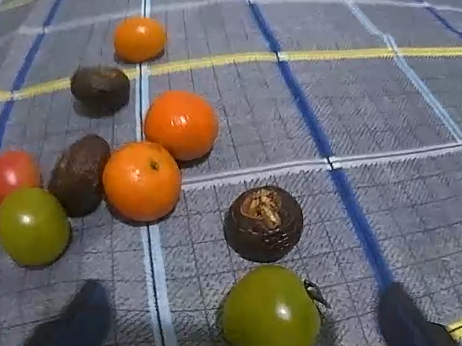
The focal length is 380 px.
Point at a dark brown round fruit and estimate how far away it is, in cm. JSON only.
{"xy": [264, 224], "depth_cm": 15.8}
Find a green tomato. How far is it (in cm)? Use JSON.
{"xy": [270, 313], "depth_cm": 12.2}
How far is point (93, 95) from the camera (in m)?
0.21
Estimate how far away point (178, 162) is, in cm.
20.4
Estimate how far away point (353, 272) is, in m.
0.16
